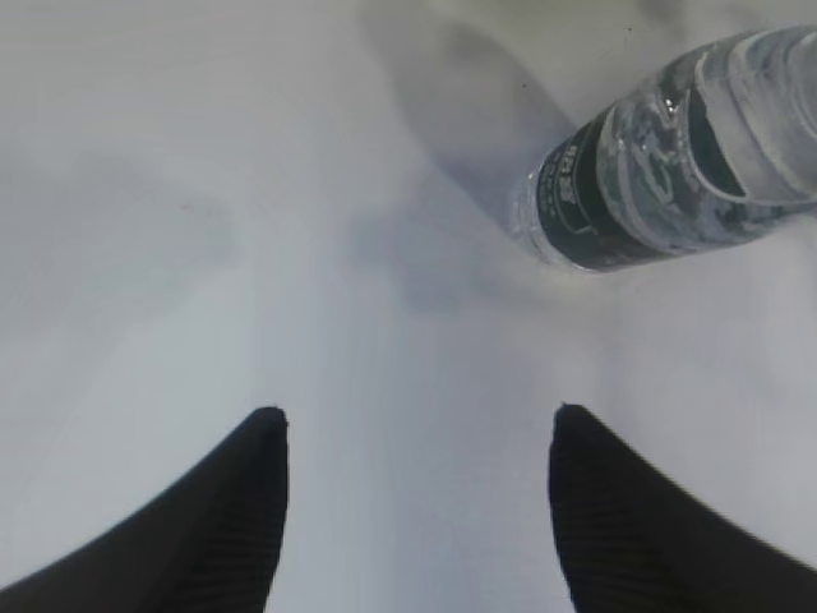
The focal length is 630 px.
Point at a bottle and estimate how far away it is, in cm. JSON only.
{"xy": [698, 162], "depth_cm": 16.9}
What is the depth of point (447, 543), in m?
0.270
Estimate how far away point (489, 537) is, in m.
0.274
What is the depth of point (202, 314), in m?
0.261
